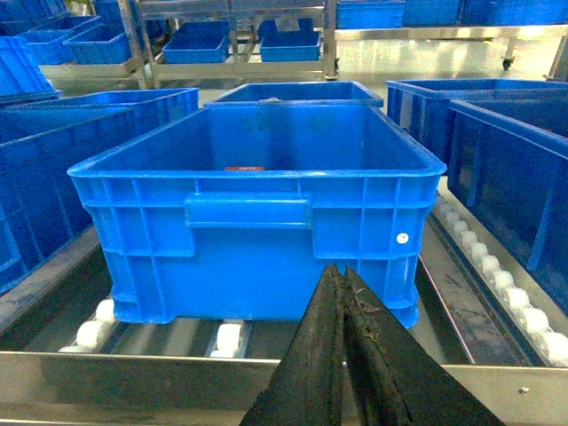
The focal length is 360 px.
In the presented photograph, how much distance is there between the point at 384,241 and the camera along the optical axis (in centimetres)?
30.3

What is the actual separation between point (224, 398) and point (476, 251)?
38.9 cm

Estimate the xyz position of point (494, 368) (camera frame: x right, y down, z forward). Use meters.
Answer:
(0.163, 0.118, 0.280)

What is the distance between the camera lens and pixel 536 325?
14.09 inches

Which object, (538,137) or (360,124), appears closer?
(538,137)

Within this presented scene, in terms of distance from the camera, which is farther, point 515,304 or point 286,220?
point 515,304

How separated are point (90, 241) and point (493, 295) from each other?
52.6 centimetres

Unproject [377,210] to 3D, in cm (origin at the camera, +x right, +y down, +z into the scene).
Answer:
(7.2, -0.8, 29.0)

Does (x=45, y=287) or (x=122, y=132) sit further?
(x=122, y=132)

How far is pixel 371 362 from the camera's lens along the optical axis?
6.9 cm

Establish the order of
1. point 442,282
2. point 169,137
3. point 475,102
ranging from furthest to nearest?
point 475,102
point 169,137
point 442,282

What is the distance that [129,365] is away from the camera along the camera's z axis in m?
0.298

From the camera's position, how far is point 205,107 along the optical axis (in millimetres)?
674

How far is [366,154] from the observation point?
2.071ft

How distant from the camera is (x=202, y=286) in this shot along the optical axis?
0.340 m

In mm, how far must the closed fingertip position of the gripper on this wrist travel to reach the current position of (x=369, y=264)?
222

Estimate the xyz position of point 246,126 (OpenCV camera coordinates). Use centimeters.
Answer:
(-8.2, -17.9, 68.2)

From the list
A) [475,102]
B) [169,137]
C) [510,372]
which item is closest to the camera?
[510,372]

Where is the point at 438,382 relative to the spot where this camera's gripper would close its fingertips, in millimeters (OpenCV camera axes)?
(17, 6, -40)

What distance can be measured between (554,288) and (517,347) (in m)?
0.085

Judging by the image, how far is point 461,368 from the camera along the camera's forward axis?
0.281 meters

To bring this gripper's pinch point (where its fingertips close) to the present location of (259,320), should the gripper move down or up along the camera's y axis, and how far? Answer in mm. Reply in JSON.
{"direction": "down", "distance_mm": 79}

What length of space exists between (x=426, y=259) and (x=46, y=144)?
51.0 centimetres

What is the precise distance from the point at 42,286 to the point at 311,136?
486mm

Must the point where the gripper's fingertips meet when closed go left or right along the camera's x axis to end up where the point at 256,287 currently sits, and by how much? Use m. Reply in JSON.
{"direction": "left", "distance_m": 0.040}

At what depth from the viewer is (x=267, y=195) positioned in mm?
283

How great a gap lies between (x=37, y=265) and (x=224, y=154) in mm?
365
